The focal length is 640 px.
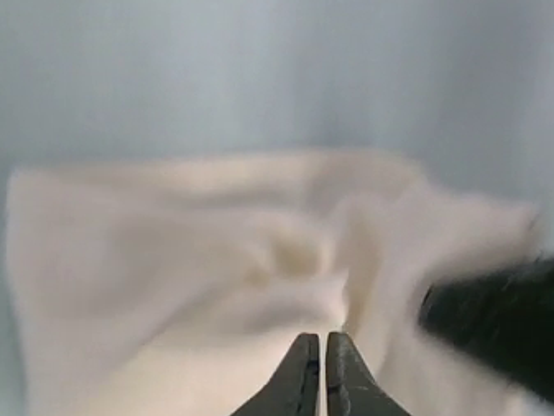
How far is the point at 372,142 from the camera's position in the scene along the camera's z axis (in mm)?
195

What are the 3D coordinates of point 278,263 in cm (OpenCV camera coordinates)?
(0.1, 1.6, 18.4)

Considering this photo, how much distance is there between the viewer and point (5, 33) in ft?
0.50

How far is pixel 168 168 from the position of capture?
0.558ft

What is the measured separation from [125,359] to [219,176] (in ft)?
0.18

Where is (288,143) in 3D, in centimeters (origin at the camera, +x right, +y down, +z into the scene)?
(0.4, -1.8, 18.4)

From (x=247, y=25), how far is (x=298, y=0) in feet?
0.06

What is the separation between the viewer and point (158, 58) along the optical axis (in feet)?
0.55

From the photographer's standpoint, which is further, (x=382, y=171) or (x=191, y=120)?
(x=382, y=171)

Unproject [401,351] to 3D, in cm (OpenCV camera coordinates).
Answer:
(4.1, 4.7, 20.5)

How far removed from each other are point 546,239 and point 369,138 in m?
0.09

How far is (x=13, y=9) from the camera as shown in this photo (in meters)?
0.15

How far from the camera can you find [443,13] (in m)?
0.20

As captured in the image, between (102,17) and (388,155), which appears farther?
(388,155)

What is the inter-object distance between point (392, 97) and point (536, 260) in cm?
8.0

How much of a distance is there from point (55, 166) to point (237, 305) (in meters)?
0.06

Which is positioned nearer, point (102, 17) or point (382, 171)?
point (102, 17)

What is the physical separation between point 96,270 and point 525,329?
0.344ft

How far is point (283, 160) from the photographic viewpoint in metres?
0.18

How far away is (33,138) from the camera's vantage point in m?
0.16

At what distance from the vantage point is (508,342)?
131 mm
